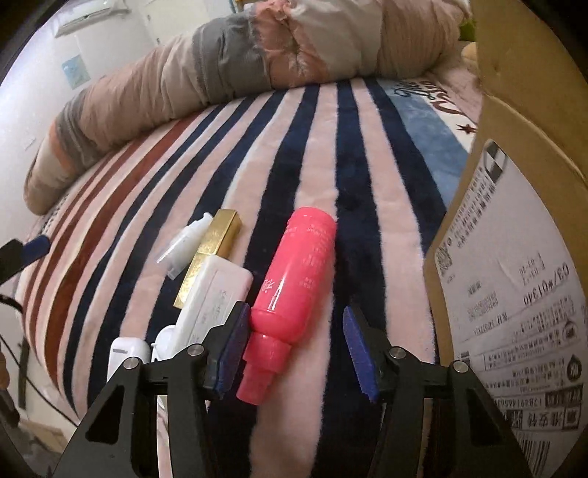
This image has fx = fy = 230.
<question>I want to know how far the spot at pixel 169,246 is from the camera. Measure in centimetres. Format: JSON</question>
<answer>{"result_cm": 16.6}</answer>
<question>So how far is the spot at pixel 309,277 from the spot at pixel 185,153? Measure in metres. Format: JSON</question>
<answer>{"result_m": 0.318}</answer>
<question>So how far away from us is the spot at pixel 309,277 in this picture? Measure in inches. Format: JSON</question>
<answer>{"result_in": 4.7}</answer>
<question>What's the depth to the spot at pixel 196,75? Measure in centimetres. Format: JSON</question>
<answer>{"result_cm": 34.4}</answer>
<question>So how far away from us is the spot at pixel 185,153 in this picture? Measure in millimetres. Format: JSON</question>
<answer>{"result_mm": 312}</answer>
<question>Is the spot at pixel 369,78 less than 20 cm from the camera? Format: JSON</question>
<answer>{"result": false}</answer>
